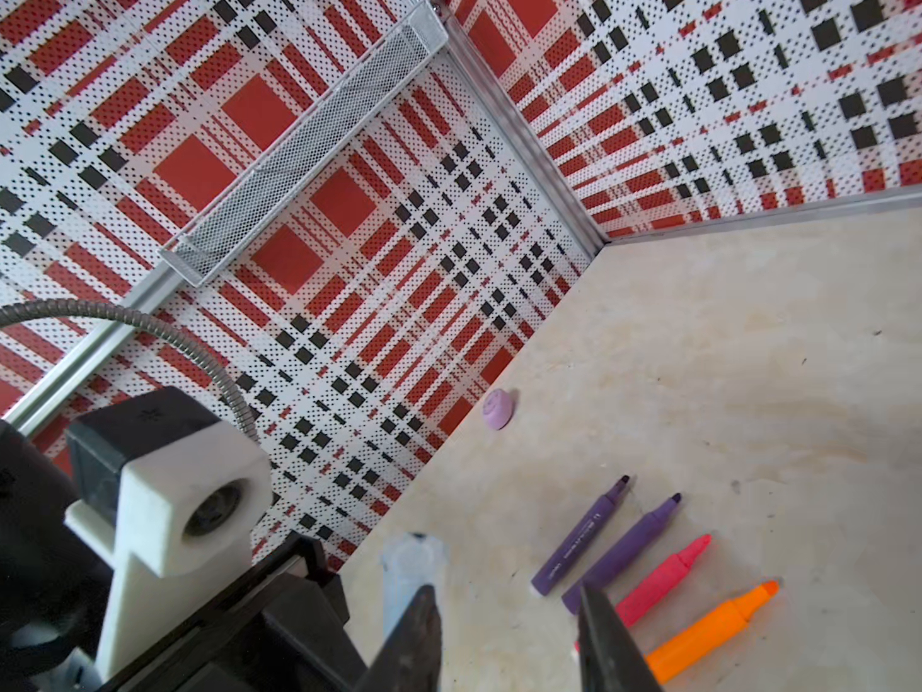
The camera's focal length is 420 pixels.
Determine if the orange pen is positioned left of the end effector.
A: Yes B: No
B

Would the hand remain short of the orange pen following a 20 cm forward move along its axis?
A: Yes B: No
B

